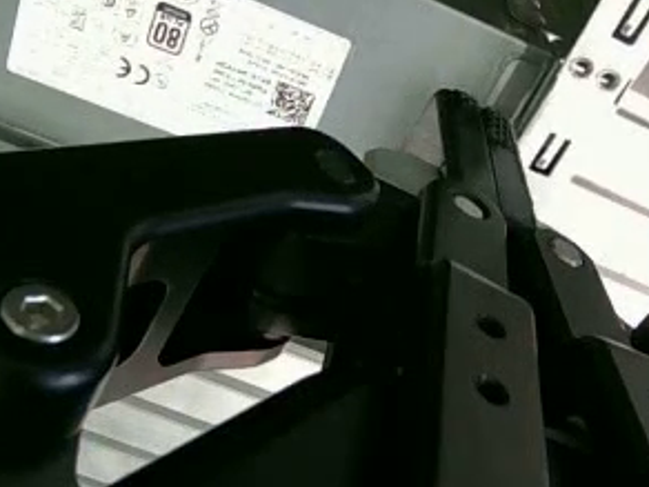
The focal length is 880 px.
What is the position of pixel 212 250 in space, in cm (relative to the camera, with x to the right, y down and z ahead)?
(-1.2, 0.1, 10.1)

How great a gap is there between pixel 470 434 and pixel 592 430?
0.024m

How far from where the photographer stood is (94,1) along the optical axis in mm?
212

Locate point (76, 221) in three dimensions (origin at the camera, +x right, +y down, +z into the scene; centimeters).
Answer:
(-2.4, -0.2, 8.8)

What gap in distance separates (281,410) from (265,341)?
0.027 metres

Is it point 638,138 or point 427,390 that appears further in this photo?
point 638,138

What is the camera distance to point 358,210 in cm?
11.0

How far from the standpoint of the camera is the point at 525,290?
117mm

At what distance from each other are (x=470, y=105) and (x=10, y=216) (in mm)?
93

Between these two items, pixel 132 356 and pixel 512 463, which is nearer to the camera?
pixel 512 463

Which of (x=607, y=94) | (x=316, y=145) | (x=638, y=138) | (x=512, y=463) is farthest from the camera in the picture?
(x=638, y=138)

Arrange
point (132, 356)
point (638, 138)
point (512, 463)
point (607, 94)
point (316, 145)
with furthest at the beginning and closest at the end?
1. point (638, 138)
2. point (607, 94)
3. point (316, 145)
4. point (132, 356)
5. point (512, 463)

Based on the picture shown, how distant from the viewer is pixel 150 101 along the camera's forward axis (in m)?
0.225

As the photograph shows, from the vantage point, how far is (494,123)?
0.154m

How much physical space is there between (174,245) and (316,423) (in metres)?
0.026

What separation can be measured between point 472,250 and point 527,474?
4.0cm

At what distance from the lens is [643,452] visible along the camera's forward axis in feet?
0.272

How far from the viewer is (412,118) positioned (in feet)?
0.722

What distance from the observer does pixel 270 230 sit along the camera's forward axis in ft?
0.347

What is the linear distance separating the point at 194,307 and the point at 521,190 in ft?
0.186

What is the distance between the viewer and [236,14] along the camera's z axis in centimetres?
21.0

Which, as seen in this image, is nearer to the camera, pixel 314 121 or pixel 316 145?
pixel 316 145

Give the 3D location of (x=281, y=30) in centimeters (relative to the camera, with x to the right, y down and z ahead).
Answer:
(-1.0, -5.1, 21.1)
